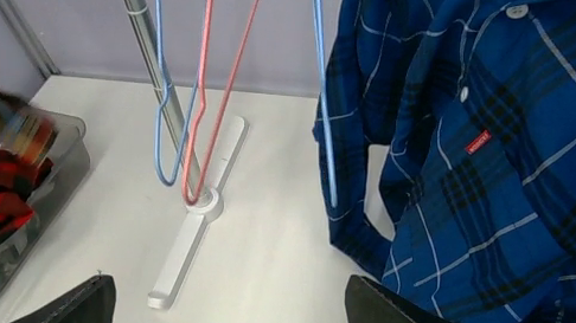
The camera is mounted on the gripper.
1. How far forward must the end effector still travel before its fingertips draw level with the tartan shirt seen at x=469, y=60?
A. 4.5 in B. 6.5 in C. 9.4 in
C
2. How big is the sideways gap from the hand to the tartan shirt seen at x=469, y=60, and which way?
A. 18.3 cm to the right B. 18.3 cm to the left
A
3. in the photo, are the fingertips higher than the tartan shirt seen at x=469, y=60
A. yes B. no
B
